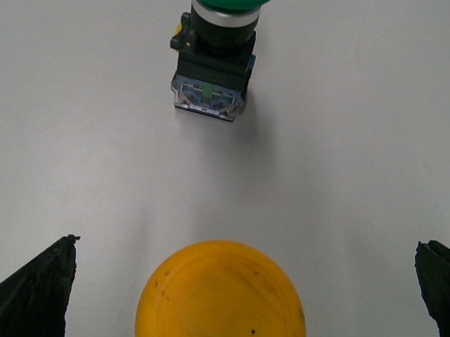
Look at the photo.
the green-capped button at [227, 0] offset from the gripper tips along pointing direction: 8.4 cm.
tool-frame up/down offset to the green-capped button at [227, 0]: 4.5 cm up.
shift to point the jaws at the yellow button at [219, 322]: 0.5 cm to the left / 0.0 cm down.
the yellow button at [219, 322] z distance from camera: 8.3 cm.
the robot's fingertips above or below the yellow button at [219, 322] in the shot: Above.
